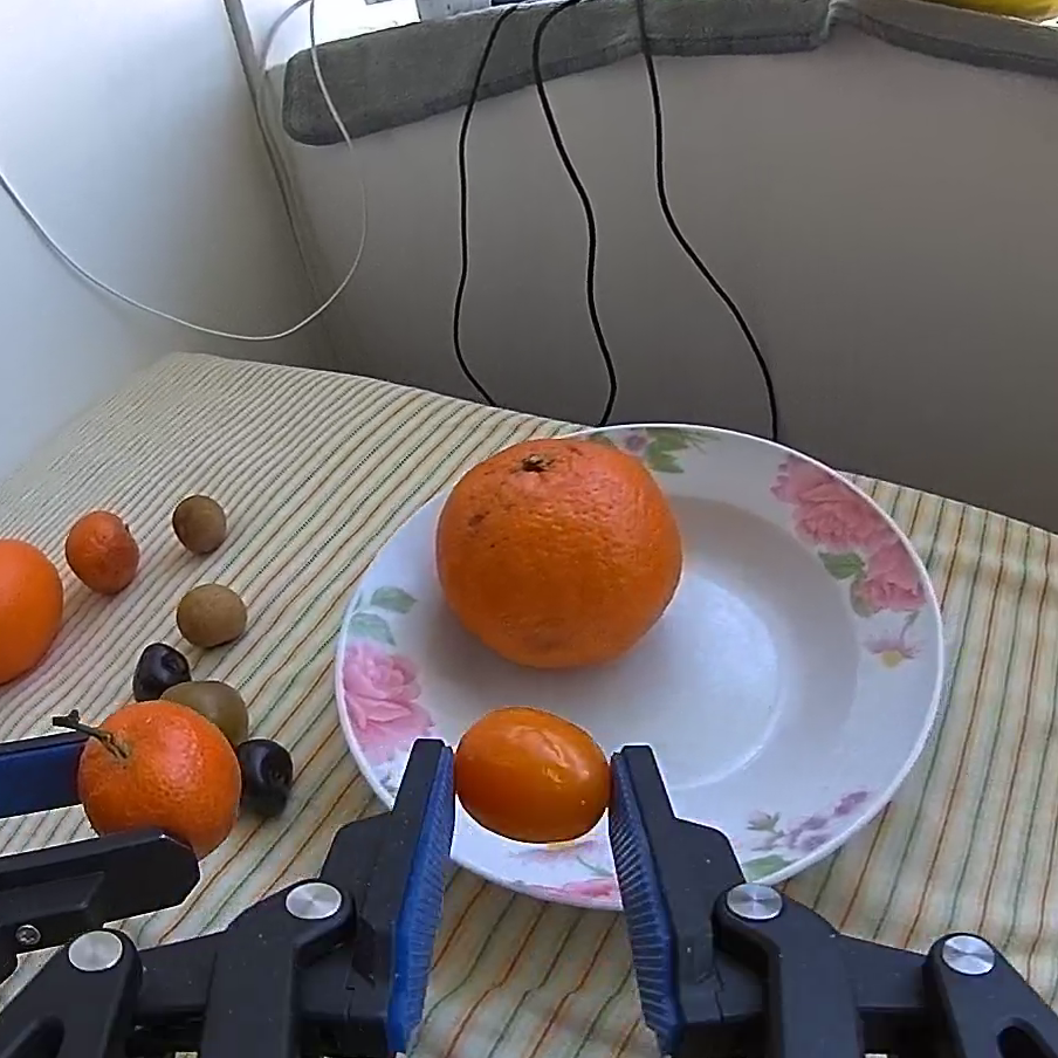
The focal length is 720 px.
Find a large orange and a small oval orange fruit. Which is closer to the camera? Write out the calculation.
Large orange: pixel (554, 543), depth ≈ 19.0 cm
Small oval orange fruit: pixel (528, 770), depth ≈ 11.0 cm
Compare the depths: 11.0 < 19.0
Closer: small oval orange fruit
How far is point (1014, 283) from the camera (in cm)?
29.9
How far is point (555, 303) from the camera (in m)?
0.46
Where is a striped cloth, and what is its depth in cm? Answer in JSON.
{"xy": [1048, 828], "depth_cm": 16.0}
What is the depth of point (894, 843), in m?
0.17
